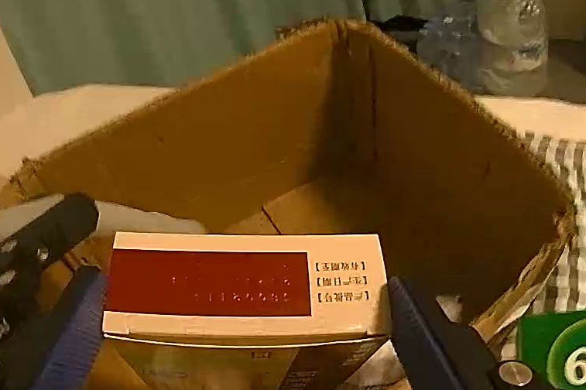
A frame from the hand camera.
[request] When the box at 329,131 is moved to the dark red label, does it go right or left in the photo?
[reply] left
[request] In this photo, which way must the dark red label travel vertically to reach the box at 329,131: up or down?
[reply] up
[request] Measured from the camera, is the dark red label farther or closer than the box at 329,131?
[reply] closer
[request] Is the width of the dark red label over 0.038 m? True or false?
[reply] false
